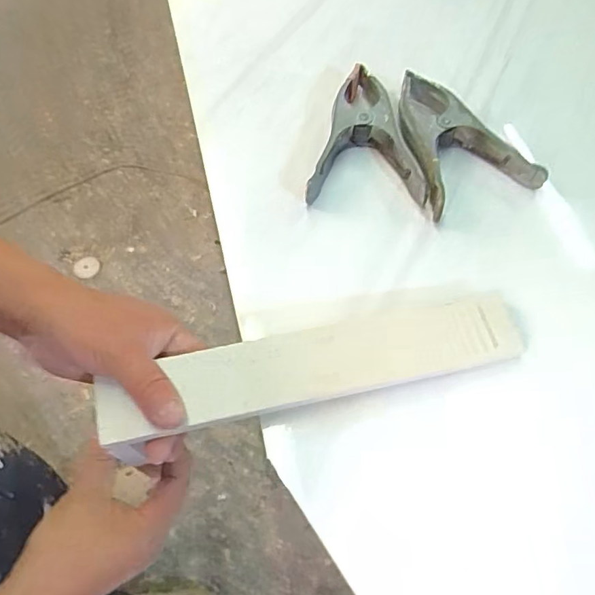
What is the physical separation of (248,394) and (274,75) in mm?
379

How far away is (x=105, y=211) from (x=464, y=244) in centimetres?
142.4

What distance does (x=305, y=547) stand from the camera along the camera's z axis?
110.1 centimetres

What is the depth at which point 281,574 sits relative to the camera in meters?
1.08

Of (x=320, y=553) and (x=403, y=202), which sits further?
(x=320, y=553)

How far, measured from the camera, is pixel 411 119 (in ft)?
1.54

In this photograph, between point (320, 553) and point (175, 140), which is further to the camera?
point (175, 140)

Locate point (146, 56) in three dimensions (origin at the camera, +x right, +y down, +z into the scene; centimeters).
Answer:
(-61.5, -98.0, 202.2)

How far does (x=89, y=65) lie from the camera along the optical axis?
192.1 centimetres

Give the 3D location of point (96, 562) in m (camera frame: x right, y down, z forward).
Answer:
(-0.132, 0.174, 0.324)

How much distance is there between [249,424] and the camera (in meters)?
1.24

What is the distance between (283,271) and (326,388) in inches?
4.67

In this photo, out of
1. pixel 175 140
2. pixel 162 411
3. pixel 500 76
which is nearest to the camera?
pixel 162 411

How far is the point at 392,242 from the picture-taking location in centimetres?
42.8

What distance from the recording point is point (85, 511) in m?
0.34

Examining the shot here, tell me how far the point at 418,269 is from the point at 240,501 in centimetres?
92.1

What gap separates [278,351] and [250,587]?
3.046ft

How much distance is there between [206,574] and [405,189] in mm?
984

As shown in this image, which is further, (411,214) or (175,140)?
(175,140)

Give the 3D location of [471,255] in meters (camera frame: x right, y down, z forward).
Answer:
(0.143, -0.035, 0.413)

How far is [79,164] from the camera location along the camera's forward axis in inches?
67.31

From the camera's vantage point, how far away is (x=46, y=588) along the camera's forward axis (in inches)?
12.28

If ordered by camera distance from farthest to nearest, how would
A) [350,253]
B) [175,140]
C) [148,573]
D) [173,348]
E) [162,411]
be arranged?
[175,140] → [148,573] → [350,253] → [173,348] → [162,411]
